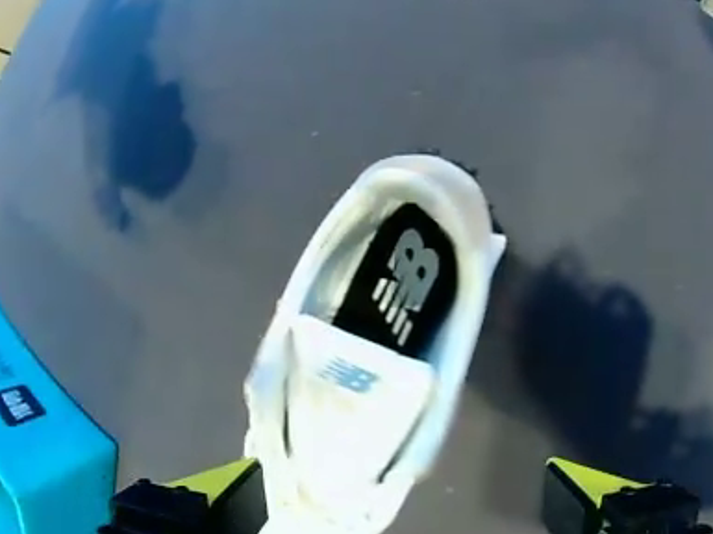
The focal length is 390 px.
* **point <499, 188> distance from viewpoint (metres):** 0.243
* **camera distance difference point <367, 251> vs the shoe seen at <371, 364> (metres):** 0.044
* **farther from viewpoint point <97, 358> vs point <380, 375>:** point <97, 358>
